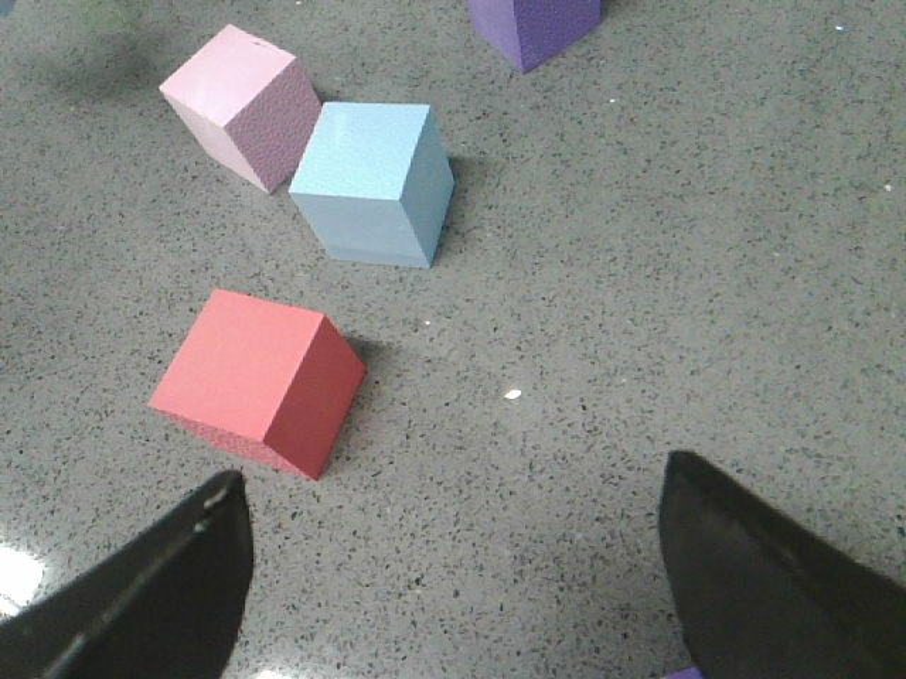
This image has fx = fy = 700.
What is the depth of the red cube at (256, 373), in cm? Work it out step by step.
Physical size ≈ 8.1 cm
Opposite edges: (184, 343), (346, 412)
Size in pixels = √((346 − 184)² + (412 − 343)²) = 176 px
Depth = focal length × physical size / size in pixels = 700 × 8.1 / 176 = 32.2 cm
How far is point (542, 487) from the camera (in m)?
0.313
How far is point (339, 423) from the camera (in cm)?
34.4
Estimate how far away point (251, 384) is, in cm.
29.9
